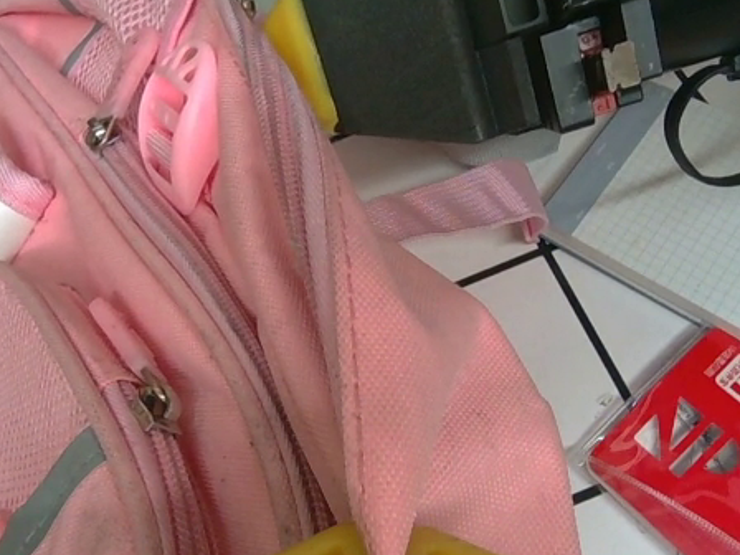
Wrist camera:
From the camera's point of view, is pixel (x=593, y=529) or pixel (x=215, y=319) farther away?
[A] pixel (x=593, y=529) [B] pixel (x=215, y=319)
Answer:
[A] pixel (x=593, y=529)
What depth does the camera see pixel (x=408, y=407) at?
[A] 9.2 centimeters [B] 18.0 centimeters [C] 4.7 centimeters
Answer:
[A] 9.2 centimeters
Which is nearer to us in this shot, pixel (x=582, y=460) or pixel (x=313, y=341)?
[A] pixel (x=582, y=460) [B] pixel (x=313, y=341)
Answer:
[B] pixel (x=313, y=341)
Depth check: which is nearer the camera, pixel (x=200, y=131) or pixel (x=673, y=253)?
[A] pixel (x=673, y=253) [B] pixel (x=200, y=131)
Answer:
[B] pixel (x=200, y=131)
